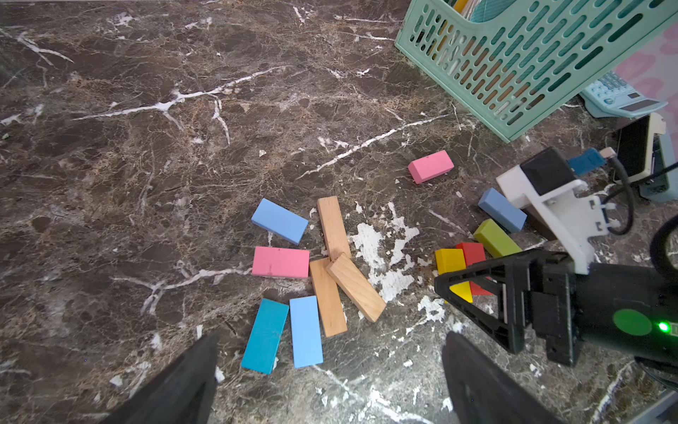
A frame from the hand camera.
Q: Measure the width of the light blue brick @ column 272, row 217 from the image. Give it in cm. Roughly is fine. Digits only.
A: 3
Q: Let me know the depth of the light blue brick @ column 272, row 217. Give it in cm. Roughly is fine. Digits only.
A: 28
Q: Estimate the physical length of the light blue brick @ column 272, row 217 from the picture. Give it in cm. Roughly is fine. Digits only.
A: 6
Q: How much distance separates the camera from the pink brick @ column 429, row 166, in cm? Roughly is fine. Digits only.
A: 33
Q: From the camera, how far is the green brick @ column 498, row 243, in cm? Roughly is fine. Digits only.
A: 31
